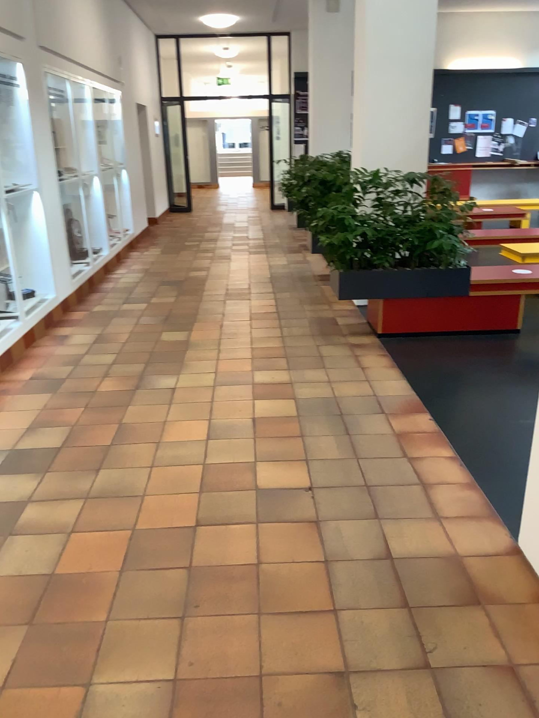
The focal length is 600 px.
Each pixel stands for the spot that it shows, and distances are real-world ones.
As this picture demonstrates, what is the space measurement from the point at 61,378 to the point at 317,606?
2650 mm

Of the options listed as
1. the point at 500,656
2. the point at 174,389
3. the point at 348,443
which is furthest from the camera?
the point at 174,389

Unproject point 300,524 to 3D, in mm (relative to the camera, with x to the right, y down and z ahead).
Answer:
(127, 677, 2448)

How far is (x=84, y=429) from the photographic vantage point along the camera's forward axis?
3328 millimetres

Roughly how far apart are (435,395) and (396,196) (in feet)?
5.70

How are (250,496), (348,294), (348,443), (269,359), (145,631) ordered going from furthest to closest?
1. (348,294)
2. (269,359)
3. (348,443)
4. (250,496)
5. (145,631)

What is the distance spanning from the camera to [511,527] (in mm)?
2390

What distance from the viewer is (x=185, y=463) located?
2.94 metres

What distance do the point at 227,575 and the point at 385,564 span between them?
0.58 meters

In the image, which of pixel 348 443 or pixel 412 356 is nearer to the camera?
pixel 348 443

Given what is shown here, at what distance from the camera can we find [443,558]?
224 centimetres

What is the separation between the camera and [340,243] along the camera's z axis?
182 inches

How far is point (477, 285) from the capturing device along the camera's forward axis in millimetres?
4733

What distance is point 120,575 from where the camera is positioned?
2.20 meters

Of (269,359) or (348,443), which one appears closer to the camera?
(348,443)

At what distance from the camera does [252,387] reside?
379cm

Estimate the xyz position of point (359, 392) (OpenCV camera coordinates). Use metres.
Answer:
(0.56, 0.21, 3.69)

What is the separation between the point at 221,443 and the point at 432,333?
2.30m

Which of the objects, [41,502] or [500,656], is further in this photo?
[41,502]

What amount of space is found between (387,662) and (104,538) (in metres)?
1.19

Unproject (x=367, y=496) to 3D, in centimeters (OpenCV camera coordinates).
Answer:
(43, 60, 263)

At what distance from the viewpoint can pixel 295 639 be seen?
74.5 inches

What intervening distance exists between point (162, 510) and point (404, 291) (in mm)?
2765
